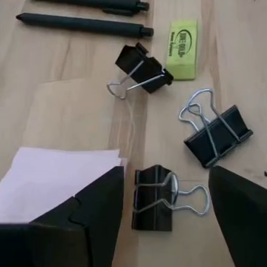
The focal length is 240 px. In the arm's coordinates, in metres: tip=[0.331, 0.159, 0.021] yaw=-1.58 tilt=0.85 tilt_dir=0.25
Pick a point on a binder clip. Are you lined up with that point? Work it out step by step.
Binder clip: at (159, 199)
Spot straight below the gripper: (176, 189)
Gap right in the picture ≈ -0.009 m
Gap up in the picture ≈ -0.006 m
Picture right, in the arm's axes = (cos(yaw), sin(yaw)) = (cos(-1.58), sin(-1.58)) = (-0.009, -1.000)
Picture up, in the arm's axes = (-sin(yaw), cos(yaw)) = (1.000, -0.009)
Move = gap right · picture right + gap up · picture up = -0.009 · (-0.009, -1.000) + (-0.006) · (1.000, -0.009) = (-0.006, 0.009) m
Target = tip + move = (0.331, 0.159) + (-0.006, 0.009) = (0.325, 0.168) m
Length of the move = √((-0.006)² + 0.009²) = 0.011 m
Lined up (within 0.02 m)? 0.011 < 0.02, so yes
